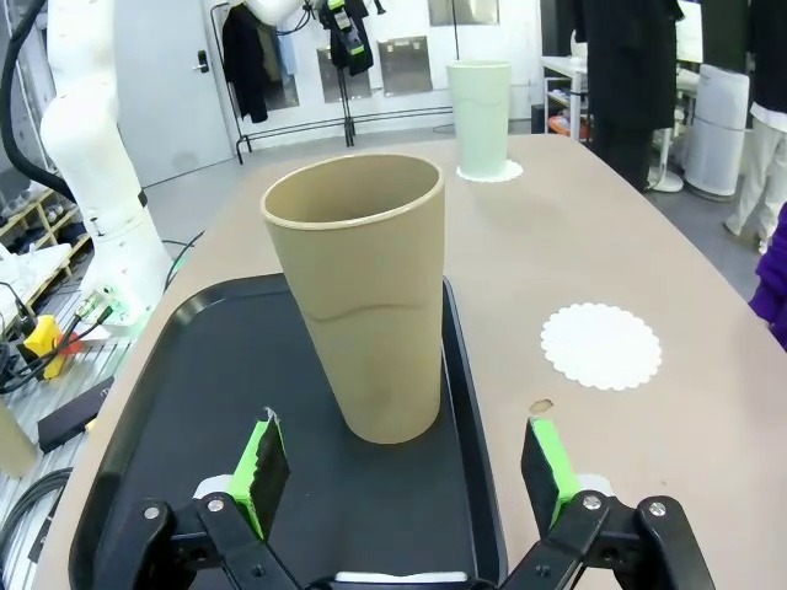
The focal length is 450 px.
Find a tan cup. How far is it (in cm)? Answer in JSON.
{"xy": [357, 221], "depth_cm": 16.5}
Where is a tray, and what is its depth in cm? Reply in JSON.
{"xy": [406, 509], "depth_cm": 23.0}
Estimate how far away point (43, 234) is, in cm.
229.9
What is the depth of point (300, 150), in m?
3.64
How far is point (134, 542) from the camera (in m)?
0.07
